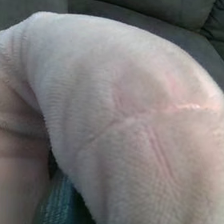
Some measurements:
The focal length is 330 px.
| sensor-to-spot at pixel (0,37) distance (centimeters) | 9.9 |
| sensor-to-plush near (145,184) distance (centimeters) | 5.6 |
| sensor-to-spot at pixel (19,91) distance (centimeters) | 9.4 |
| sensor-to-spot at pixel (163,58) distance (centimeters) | 6.4 |
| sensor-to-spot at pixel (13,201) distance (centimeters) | 9.2 |
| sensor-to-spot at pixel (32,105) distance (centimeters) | 9.5 |
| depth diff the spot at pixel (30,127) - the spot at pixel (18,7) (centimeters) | -34.7 |
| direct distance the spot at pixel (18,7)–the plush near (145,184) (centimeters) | 44.5 |
